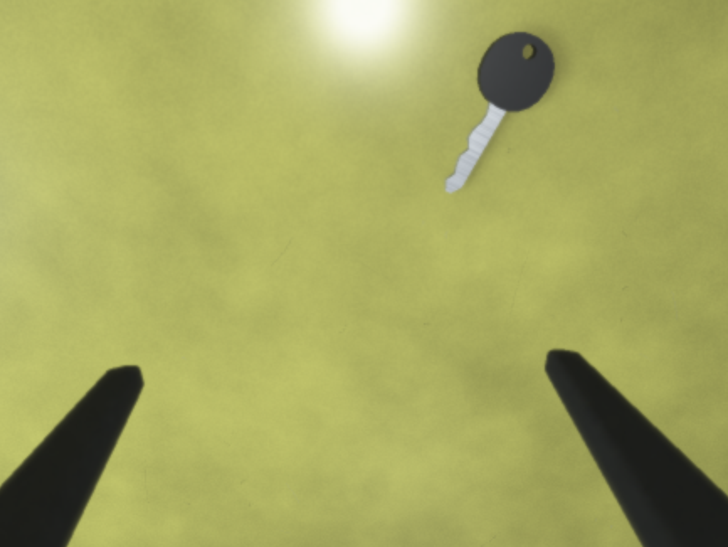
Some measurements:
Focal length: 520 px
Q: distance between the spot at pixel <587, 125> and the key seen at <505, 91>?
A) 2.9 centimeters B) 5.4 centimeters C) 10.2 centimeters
A) 2.9 centimeters

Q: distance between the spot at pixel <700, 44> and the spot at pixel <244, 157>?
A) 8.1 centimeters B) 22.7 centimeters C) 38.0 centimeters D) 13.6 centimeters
D) 13.6 centimeters

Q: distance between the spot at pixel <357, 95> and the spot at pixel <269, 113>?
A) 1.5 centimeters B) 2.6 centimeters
B) 2.6 centimeters

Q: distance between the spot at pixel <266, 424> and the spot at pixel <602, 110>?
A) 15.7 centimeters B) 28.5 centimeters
A) 15.7 centimeters

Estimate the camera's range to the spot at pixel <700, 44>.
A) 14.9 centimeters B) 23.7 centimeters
A) 14.9 centimeters

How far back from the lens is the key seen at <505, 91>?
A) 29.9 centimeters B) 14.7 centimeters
B) 14.7 centimeters

